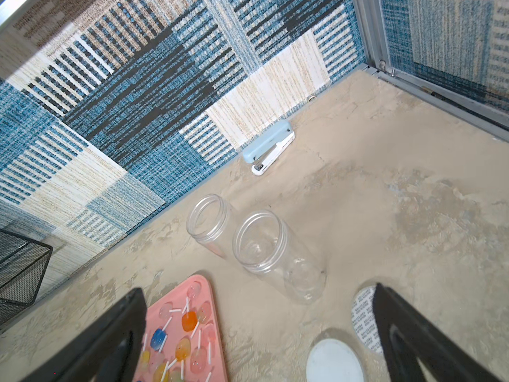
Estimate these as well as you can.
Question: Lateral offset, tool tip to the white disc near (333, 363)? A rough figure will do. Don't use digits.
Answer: Seven centimetres right

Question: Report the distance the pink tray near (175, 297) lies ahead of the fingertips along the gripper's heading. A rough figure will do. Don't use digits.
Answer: Nineteen centimetres

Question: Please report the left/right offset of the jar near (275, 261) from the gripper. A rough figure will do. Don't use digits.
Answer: One centimetre right

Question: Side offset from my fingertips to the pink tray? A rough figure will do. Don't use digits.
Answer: Fourteen centimetres left

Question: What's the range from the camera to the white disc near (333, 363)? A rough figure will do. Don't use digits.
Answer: Twenty-two centimetres

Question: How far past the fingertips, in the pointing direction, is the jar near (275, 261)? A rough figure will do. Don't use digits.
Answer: Nine centimetres

